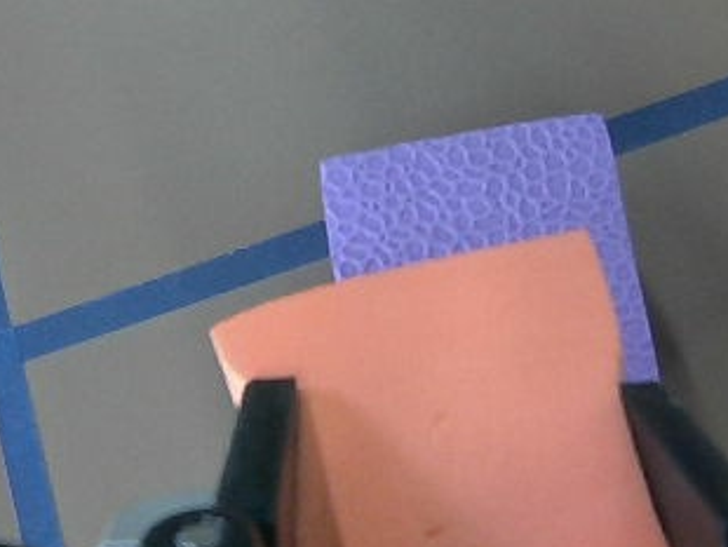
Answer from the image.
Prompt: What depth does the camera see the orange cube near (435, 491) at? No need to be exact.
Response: 6 inches

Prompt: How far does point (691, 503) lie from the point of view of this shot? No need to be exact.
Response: 5 inches

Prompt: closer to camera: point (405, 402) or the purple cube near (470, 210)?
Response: Point (405, 402)

